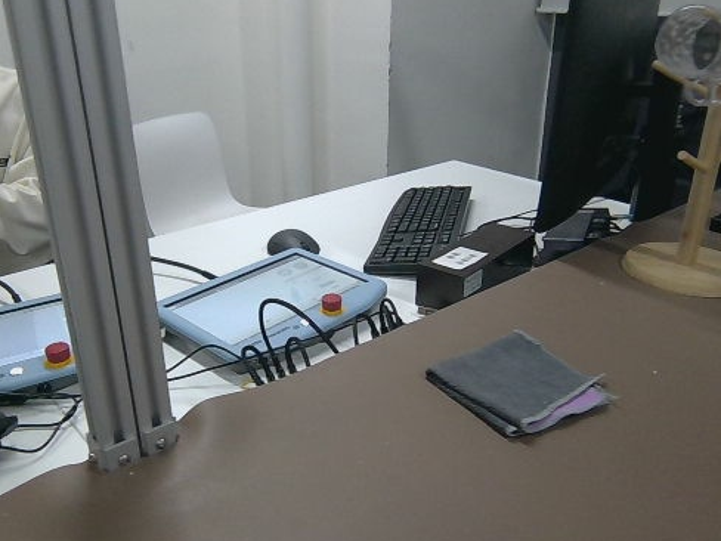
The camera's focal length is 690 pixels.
### Check: the point at (587, 175) nearer than 1500 mm to camera? Return JSON.
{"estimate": true}

### Between the point at (584, 498) and the point at (299, 241), how far is it (mm)? Return JSON.
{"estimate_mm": 755}

### Work out how far the point at (584, 498) is from the camera's viewpoint. Measure in mm. Return JSON.
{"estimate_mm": 520}

### I'm trying to figure out how much farther back the point at (438, 371) is than the point at (107, 107). Any idea (mm)? Return JSON.
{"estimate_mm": 215}

### So how far away from us is the point at (260, 45) in this picture (mm)? Return JSON.
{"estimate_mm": 2545}

### From this vantage point, how far off is the point at (299, 241) (mm)? Return JSON.
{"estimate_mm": 1188}

### Find the distance between the point at (288, 254) and the camera. Measure in mm. Return JSON.
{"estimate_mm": 1133}

